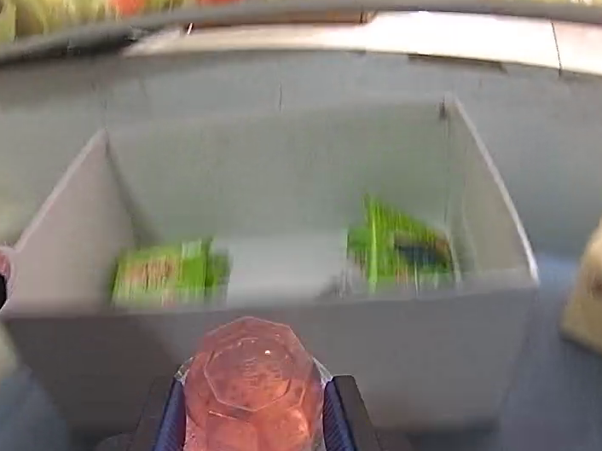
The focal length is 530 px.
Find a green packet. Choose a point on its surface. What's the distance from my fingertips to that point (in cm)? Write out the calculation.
Where the fingertips would meet: pixel (254, 402), depth: about 12.9 cm
Green packet: pixel (184, 270), depth: about 39.3 cm
Forward = object depth - fingertip depth = 39.3 - 12.9 = 26.4 cm
Right of the fingertips: about -5.0 cm
Down from the fingertips: about -2.6 cm
Straight-line distance = sqrt(forward^2 + right^2 + down^2) = sqrt(26.4^2 + (-5.0)^2 + (-2.6)^2) = 27.0 cm
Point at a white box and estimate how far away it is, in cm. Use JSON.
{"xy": [274, 186], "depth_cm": 42.6}
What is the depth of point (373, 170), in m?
0.404
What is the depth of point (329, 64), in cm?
47.9
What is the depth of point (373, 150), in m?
0.395
